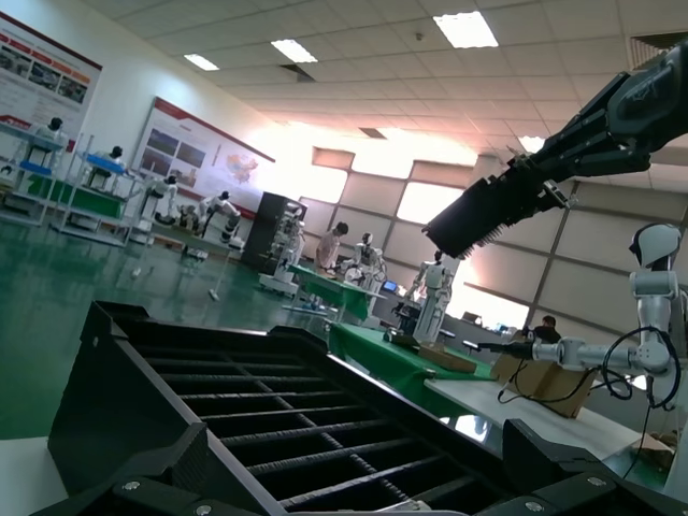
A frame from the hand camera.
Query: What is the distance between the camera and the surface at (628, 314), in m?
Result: 5.900 metres.
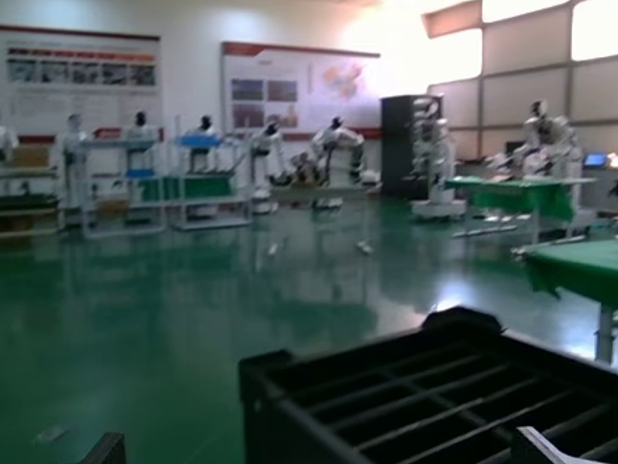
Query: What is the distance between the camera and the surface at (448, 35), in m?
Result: 8.209 metres.
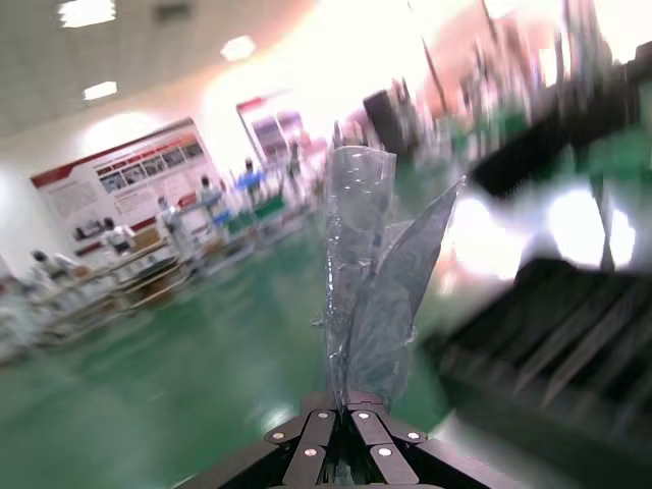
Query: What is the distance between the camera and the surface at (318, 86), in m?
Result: 7.051 metres.
